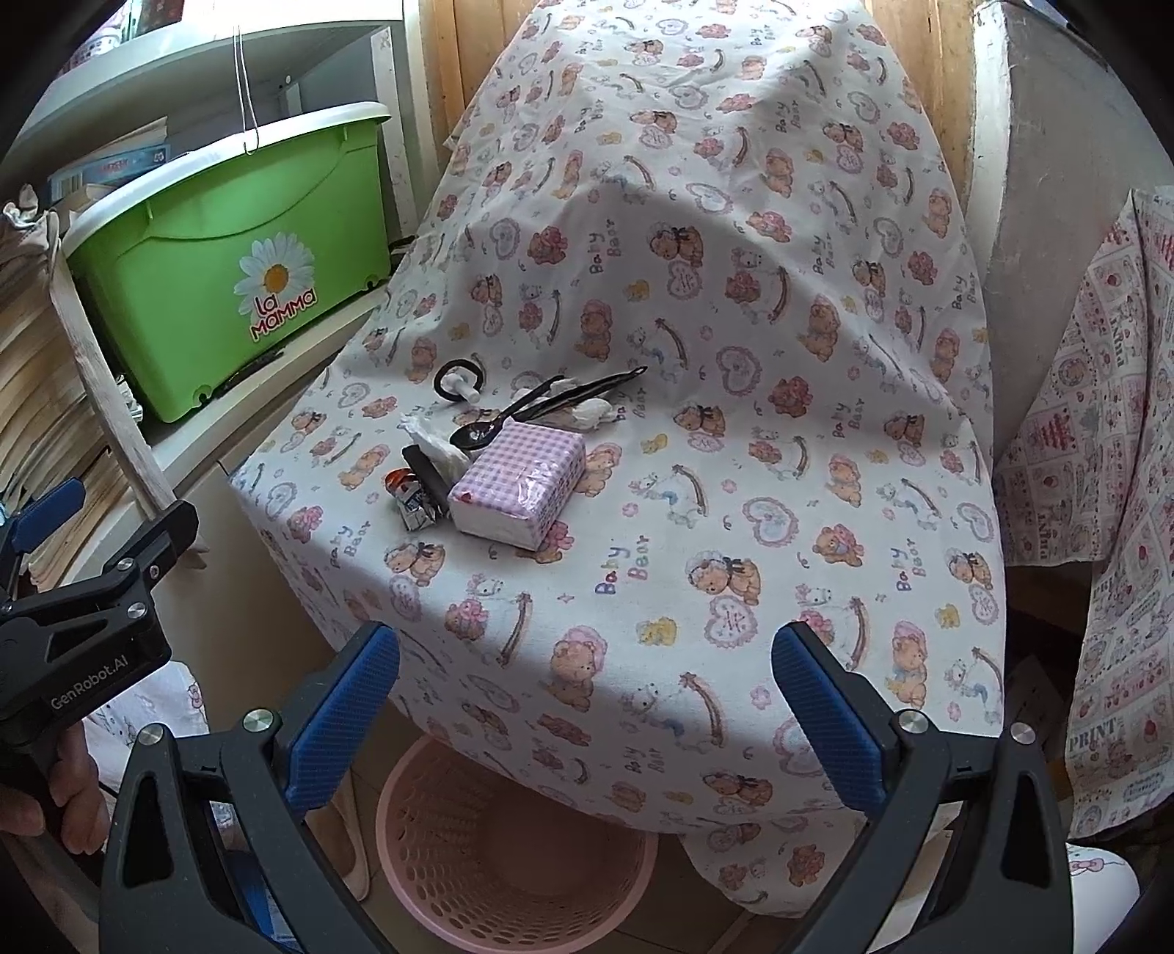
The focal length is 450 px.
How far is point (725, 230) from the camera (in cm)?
24.2
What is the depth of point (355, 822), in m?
0.426
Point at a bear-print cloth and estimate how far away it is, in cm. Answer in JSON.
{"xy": [706, 194], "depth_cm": 24.8}
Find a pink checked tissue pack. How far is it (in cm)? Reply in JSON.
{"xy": [515, 488], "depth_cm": 22.9}
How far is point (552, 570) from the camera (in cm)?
22.6
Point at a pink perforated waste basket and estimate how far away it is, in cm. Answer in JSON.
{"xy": [495, 866], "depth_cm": 40.3}
